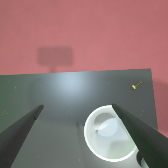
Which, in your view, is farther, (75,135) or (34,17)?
(34,17)

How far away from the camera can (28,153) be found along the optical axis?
29.9cm

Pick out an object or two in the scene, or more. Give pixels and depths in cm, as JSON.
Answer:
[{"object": "bolt", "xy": [134, 87], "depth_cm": 29.9}, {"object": "cup", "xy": [108, 135], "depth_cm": 29.0}]

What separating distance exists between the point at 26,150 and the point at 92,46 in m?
0.302

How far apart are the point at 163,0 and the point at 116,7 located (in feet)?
0.373

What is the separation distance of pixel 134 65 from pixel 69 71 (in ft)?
0.509

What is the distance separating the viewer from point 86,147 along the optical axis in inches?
11.54

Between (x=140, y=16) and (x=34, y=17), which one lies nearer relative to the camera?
(x=140, y=16)

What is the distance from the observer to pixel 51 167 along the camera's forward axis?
290mm

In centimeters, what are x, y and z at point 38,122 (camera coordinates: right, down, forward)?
(-11.0, 9.4, 31.0)

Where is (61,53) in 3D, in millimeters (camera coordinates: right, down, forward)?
(-59, -79, 337)

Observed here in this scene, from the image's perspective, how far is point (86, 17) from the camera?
34.9cm

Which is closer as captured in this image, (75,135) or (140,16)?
(75,135)

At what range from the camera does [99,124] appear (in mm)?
296

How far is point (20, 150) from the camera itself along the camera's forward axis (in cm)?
30.2

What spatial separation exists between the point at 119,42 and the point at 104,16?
3.35 inches

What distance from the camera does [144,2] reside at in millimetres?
343

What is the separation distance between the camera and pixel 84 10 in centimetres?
35.3
